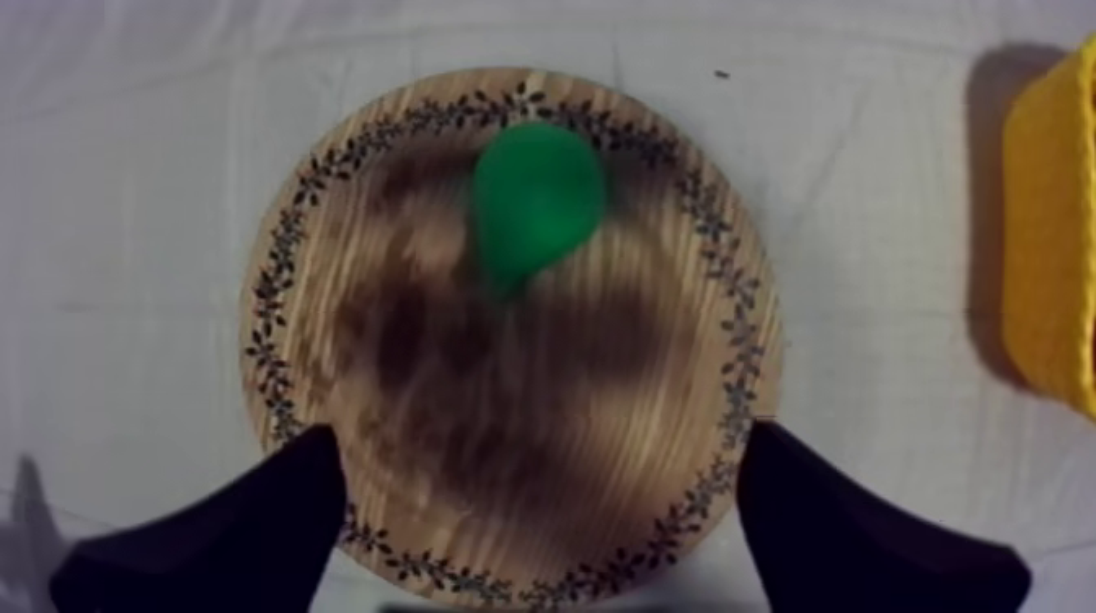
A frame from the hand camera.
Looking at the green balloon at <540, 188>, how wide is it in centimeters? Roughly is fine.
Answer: about 7 cm
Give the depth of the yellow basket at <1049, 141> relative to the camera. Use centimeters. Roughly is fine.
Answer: about 24 cm
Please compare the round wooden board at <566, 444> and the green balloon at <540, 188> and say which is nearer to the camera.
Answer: the green balloon
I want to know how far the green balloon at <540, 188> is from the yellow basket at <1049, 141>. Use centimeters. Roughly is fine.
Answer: about 26 cm
